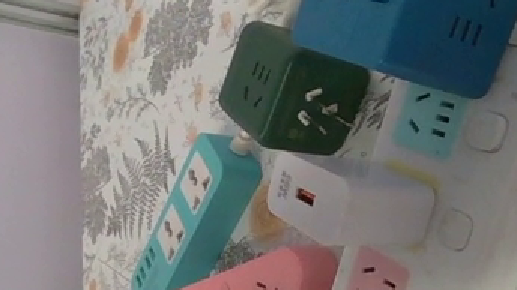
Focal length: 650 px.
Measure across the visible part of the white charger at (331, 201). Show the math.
True size ≈ 7.0 cm
Endpoints: (267, 196), (432, 210)
Size in pixels = sqrt((432 - 267)^2 + (210 - 196)^2) = 166 px
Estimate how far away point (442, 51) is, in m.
0.235
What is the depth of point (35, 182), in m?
0.781
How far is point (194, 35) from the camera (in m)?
0.540
